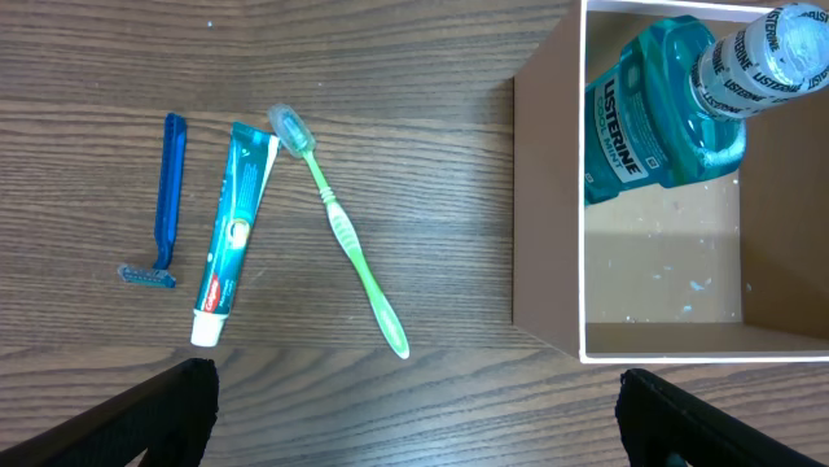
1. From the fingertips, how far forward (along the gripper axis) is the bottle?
123 mm
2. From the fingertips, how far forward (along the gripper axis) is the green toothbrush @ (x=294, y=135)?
203 mm
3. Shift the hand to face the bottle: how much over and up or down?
right 115 mm, then up 43 mm
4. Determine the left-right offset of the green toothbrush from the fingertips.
left 79 mm
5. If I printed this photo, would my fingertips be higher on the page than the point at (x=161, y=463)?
yes
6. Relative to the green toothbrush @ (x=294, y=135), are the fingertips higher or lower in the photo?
lower
